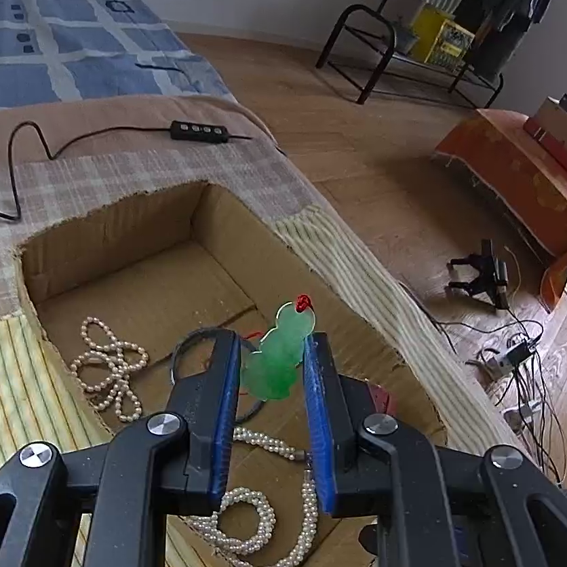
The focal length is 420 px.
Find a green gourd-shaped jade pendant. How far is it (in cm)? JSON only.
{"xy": [278, 361], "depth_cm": 12.2}
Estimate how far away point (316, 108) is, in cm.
150.6
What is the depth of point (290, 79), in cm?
161.7
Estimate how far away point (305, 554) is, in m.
0.20
